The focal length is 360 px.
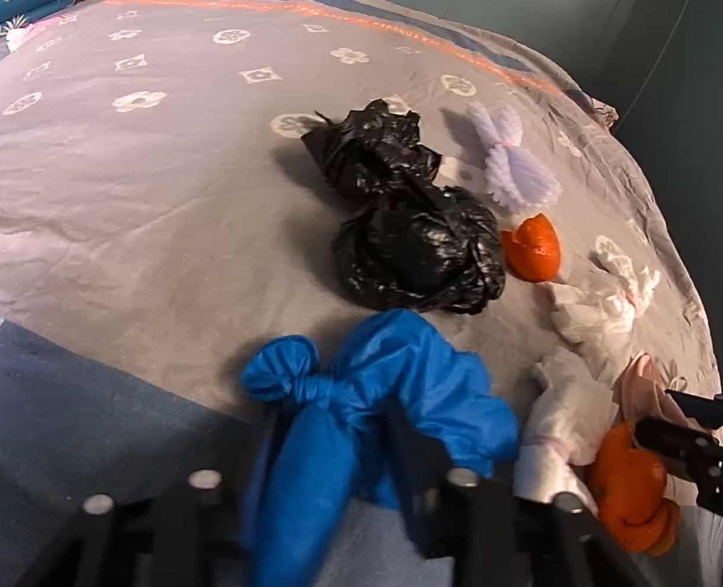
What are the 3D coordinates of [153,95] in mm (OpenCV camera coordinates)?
(-174, -177, 242)

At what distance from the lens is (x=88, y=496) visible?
3.11 inches

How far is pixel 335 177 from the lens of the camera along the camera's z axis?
0.628ft

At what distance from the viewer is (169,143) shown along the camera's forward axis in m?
0.206

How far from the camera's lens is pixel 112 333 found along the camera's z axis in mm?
119

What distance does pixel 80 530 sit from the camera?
4.5 cm

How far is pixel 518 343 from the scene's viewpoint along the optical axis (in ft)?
0.576

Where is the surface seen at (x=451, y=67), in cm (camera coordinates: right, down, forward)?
(12.6, -30.6, 41.1)

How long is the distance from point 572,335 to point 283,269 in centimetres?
16.5

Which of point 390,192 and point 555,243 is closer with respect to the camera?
point 390,192

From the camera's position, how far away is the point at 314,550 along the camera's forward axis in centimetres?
7.2

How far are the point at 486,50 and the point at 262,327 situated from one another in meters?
0.690

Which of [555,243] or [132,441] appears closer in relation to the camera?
[132,441]

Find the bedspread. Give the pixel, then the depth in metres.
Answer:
[96, 186], 0.166 metres

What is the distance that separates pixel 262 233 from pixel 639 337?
277mm

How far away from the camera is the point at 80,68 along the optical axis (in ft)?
0.840

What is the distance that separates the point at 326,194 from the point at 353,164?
0.032 metres

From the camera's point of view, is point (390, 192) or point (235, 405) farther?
point (390, 192)

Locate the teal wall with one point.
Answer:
(685, 39)
